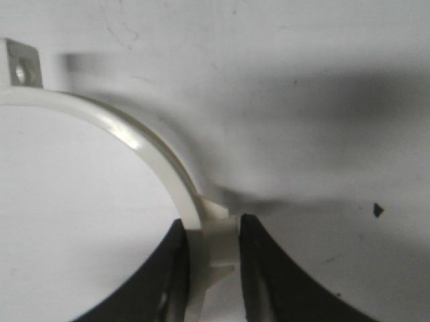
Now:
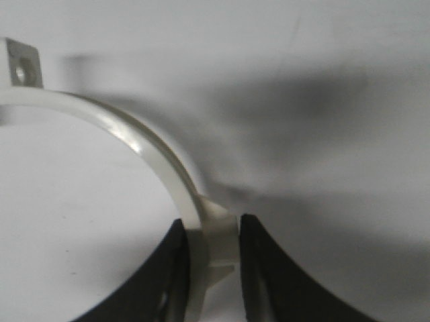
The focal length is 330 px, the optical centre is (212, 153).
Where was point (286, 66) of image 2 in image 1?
out of view
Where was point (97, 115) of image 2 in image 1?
moved
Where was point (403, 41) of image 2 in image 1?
out of view
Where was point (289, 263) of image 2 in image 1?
on the gripper
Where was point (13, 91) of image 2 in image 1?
moved
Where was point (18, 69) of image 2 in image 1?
moved
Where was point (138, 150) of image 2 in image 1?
moved
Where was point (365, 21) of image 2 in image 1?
out of view
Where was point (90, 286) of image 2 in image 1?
out of view
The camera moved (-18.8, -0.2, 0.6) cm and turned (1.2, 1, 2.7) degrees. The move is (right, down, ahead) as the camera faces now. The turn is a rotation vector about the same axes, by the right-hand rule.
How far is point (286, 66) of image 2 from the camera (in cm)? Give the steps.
Same point in image 1: out of view, so can't triangulate
Depth by eye ≈ 13.6 cm
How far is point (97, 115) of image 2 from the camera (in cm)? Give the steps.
Same point in image 1: it moved, so can't triangulate
Depth by eye ≈ 10.0 cm
